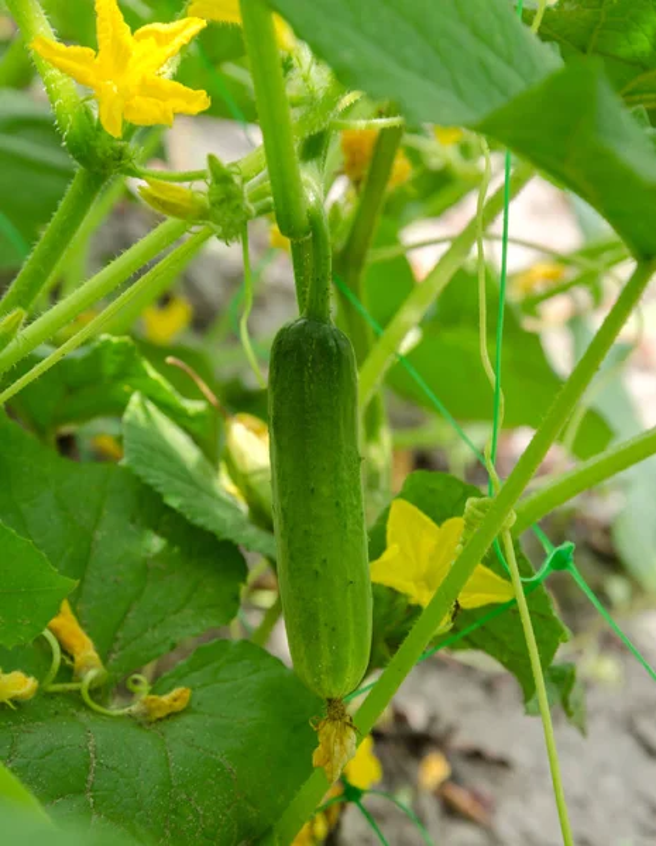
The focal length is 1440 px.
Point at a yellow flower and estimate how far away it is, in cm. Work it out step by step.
Position in the image: (430, 560)
Opposite edges: (387, 535), (507, 601)
Size in the image = √((507 − 387)² + (601 − 535)²) = 137 px
Physical size ≈ 4.0 cm
Distance = focal length × physical size / size in the image = 1440 × 4.0 / 137 = 42.0 cm
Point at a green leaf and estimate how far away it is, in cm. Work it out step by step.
Position in the image: (502, 626)
Opposite edges: (407, 480), (533, 691)
Size in the image = √((533 − 407)² + (691 − 480)²) = 246 px
Physical size ≈ 7.5 cm
Distance = focal length × physical size / size in the image = 1440 × 7.5 / 246 = 43.9 cm
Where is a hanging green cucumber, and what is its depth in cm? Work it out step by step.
Position in the image: (320, 491)
Opposite edges: (312, 207), (329, 698)
Size in the image = √((329 − 312)² + (698 − 207)²) = 491 px
Physical size ≈ 12.0 cm
Distance = focal length × physical size / size in the image = 1440 × 12.0 / 491 = 35.2 cm
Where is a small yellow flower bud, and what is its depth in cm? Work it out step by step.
Position in the image: (335, 740)
Opposite edges: (330, 783), (340, 700)
Size in the image = √((340 − 330)² + (783 − 700)²) = 84 px
Physical size ≈ 2.1 cm
Distance = focal length × physical size / size in the image = 1440 × 2.1 / 84 = 36.0 cm
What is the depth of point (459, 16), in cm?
30.9
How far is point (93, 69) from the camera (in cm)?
34.6
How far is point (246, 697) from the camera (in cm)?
41.4
